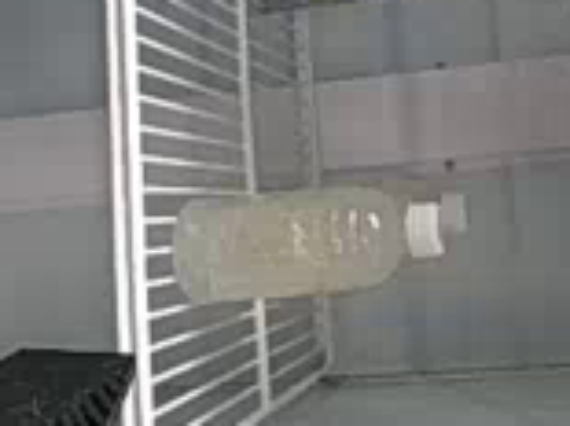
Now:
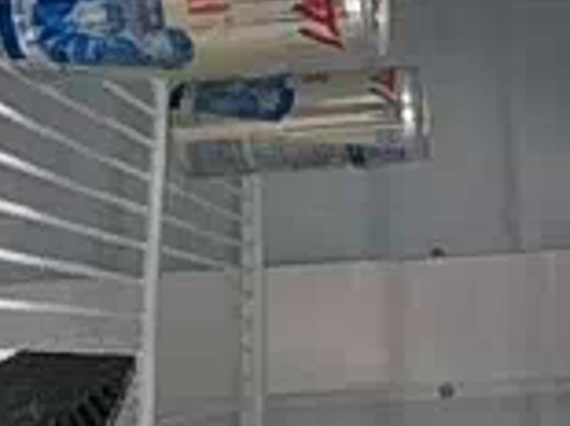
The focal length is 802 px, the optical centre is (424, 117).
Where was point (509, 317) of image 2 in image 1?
[492, 109]
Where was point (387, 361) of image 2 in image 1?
[406, 145]
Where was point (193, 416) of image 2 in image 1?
[271, 188]
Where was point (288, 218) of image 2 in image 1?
[329, 48]
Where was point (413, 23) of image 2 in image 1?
out of view
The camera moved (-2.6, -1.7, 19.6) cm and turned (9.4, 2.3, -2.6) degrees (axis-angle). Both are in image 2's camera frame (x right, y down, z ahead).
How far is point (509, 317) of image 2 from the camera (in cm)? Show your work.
Match in image 1: (492, 109)
Lens distortion: small
Without the rotation = (492, 109) rotated by (-9.4, -2.3, 2.6) degrees = (458, 244)
Parallax in y = 244 - 317 = -73 px
Pixels from centre = 244 - 117 = 127 px
Depth = (focal length × move down - pixels from centre × move ahead) / parallax = (802 × (-1.7) - 127 × 19.6) / (-73) = (-1363.4 - 2489.2) / (-73) = -3852.6 / (-73) = 52.8 cm
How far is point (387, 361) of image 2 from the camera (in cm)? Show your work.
Match in image 1: (406, 145)
Lens distortion: small
Without the rotation = (406, 145) rotated by (-9.4, -2.3, 2.6) degrees = (369, 277)
Parallax in y = 277 - 361 = -84 px
Pixels from centre = 277 - 117 = 160 px
Depth = (focal length × move down - pixels from centre × move ahead) / parallax = (802 × (-1.7) - 160 × 19.6) / (-84) = (-1363.4 - 3136) / (-84) = -4499.4 / (-84) = 53.6 cm
